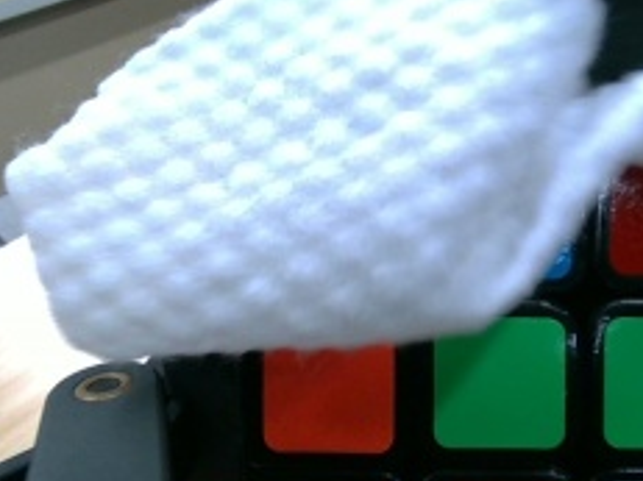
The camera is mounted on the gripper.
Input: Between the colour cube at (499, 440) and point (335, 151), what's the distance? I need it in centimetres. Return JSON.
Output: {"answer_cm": 3.9}
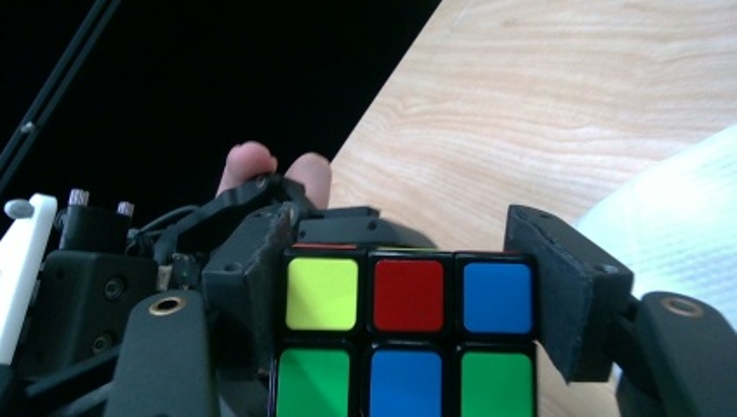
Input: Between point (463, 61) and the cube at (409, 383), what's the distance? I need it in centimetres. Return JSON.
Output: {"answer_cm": 36.7}
